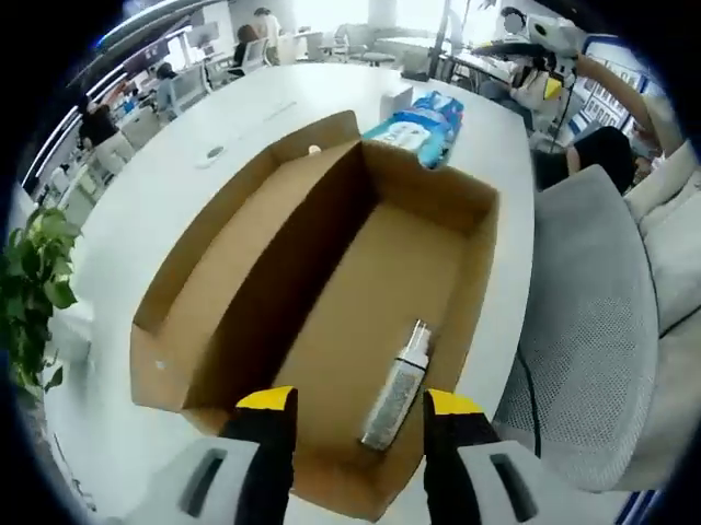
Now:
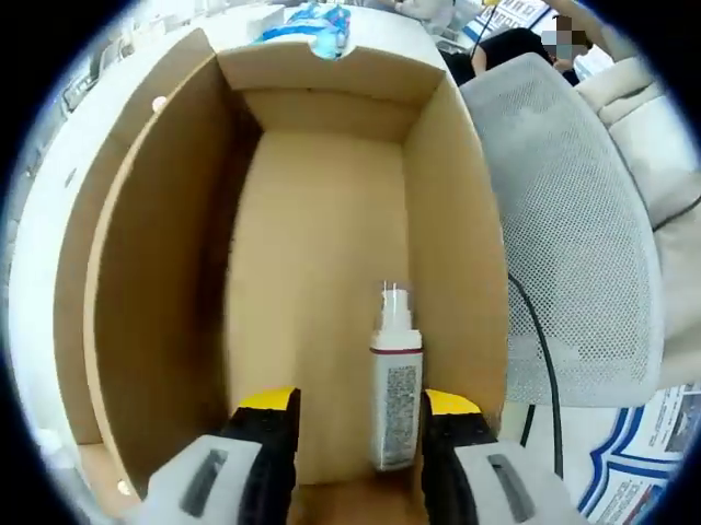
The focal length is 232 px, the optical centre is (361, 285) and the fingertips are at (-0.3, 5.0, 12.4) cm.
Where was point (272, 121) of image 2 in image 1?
[386, 197]
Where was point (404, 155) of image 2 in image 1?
[466, 246]
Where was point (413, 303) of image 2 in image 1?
[433, 340]
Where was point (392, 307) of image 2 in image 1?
[418, 338]
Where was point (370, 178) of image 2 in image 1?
[438, 256]
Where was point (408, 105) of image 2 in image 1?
[474, 212]
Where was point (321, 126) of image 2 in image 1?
[417, 210]
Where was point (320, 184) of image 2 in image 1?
[404, 251]
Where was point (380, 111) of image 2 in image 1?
[457, 210]
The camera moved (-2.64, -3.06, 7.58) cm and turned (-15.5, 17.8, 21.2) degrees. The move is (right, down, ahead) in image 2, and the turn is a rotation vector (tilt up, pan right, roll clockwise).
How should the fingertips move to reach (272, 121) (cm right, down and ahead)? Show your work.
Match in image 1: (386, 197)
Lens distortion: too large to triangulate
Estimated depth ≈ 14.3 cm
Right of the camera ≈ -7.3 cm
Down from the camera ≈ -13.4 cm
Offset = (right, down, depth) - fingertips = (-7.3, -13.4, 14.3) - (-0.3, 5.0, 12.4) = (-7.0, -18.4, 1.9) cm
Between the fingers? no
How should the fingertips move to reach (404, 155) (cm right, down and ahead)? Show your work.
Match in image 1: (466, 246)
Lens distortion: too large to triangulate
Estimated depth ≈ 17.0 cm
Right of the camera ≈ 3.6 cm
Down from the camera ≈ -10.9 cm
Offset = (right, down, depth) - fingertips = (3.6, -10.9, 17.0) - (-0.3, 5.0, 12.4) = (3.9, -15.9, 4.6) cm
Between the fingers? no
